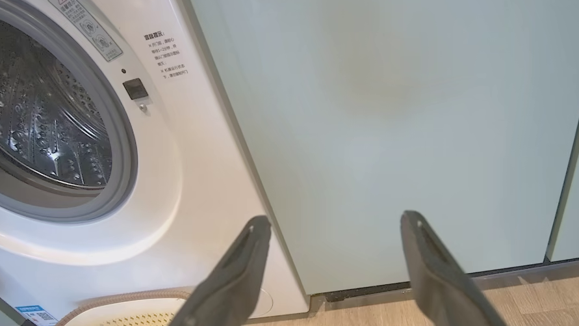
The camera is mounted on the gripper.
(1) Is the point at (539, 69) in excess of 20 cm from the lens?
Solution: yes
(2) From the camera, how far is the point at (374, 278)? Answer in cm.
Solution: 51.1 cm
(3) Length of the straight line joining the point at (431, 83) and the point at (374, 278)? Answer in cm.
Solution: 33.2 cm
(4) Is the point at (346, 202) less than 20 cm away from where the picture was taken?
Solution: no
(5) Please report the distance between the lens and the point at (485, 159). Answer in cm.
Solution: 37.6 cm
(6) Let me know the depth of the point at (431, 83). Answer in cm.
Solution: 33.9 cm
